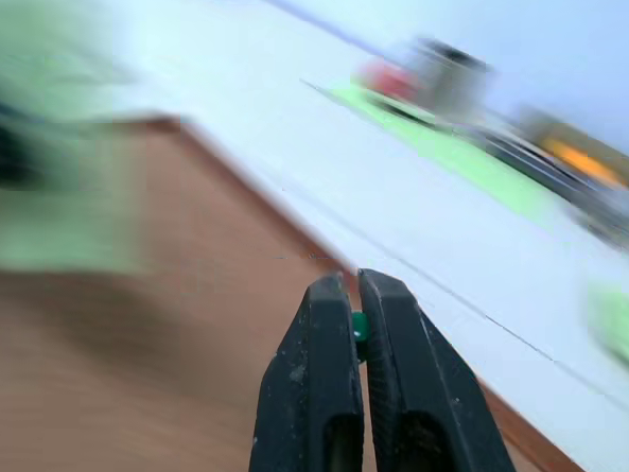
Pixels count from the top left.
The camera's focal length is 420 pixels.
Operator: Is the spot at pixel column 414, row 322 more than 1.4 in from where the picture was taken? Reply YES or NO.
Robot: YES
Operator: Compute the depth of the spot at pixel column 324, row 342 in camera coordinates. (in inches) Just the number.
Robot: 2.7
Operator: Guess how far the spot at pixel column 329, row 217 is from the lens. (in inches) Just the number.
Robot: 12.6
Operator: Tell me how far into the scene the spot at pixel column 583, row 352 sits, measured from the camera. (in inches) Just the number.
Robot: 11.4
